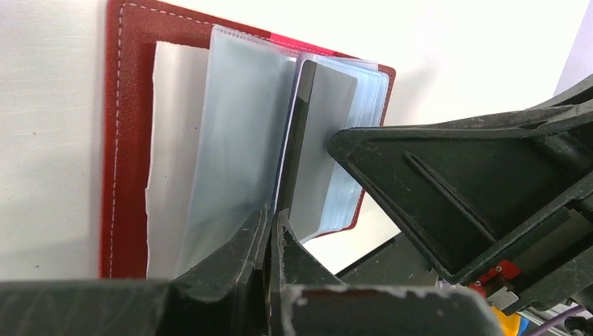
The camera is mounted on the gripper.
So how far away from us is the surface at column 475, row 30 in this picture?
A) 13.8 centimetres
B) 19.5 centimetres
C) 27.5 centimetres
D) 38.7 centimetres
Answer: C)
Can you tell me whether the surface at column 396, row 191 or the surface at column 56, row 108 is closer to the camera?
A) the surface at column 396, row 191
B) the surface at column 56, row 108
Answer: B)
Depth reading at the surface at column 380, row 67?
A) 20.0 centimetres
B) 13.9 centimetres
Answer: A)
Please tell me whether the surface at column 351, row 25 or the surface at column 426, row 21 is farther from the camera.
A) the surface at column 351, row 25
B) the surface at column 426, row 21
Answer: B)
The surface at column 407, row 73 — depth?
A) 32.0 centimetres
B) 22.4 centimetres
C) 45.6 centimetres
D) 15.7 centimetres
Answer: B)
